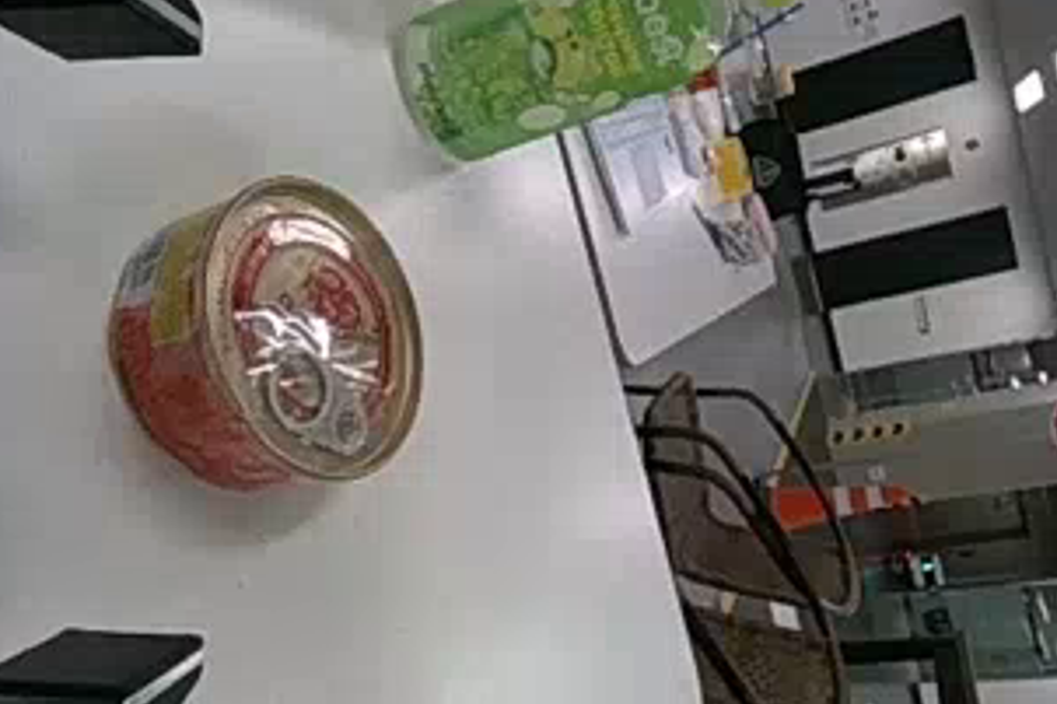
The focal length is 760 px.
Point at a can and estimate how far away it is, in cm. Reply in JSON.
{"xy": [267, 352], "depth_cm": 17.2}
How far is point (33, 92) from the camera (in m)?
0.164
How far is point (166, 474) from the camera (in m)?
0.173
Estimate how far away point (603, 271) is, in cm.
78.3
